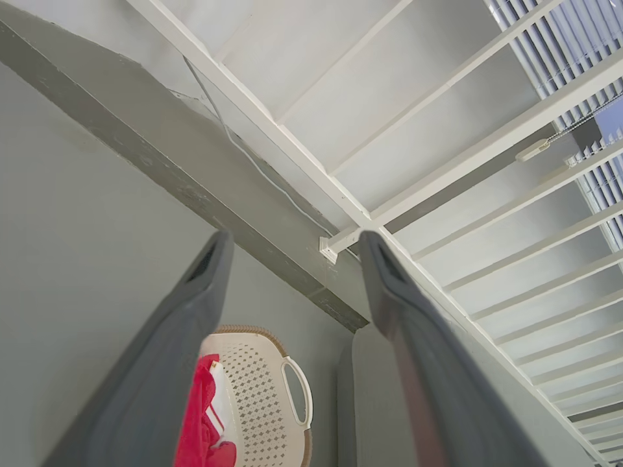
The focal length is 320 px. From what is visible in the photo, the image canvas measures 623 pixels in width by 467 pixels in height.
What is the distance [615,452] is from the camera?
5.174ft

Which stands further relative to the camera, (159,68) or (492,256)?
(492,256)

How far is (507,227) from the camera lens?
3.642 ft

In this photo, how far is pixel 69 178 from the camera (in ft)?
1.78

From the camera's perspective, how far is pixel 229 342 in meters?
0.51

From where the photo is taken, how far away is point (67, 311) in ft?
1.45

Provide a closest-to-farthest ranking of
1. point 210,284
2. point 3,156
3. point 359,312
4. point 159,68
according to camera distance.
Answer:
1. point 210,284
2. point 3,156
3. point 159,68
4. point 359,312

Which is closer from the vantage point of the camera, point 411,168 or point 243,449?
point 243,449

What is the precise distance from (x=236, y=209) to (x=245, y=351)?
348 mm

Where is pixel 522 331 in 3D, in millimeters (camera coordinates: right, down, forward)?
(772, 360, 1222)

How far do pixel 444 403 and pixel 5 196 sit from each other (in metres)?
0.64

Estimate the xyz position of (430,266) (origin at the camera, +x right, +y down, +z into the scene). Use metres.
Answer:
(0.444, 0.122, 1.238)

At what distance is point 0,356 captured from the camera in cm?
35.6

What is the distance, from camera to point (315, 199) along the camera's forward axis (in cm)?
113.6

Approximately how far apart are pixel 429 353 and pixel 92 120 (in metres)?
0.77

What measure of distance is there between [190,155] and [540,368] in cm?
155.2

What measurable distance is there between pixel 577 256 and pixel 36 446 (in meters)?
1.42

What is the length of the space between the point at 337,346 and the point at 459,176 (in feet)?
1.83

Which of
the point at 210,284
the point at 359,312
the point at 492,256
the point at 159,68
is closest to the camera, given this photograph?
the point at 210,284

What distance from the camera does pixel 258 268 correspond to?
0.83 meters

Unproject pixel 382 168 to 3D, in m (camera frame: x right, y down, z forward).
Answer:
(0.237, -0.221, 1.086)

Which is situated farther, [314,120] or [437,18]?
[314,120]

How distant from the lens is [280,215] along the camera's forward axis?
0.92m
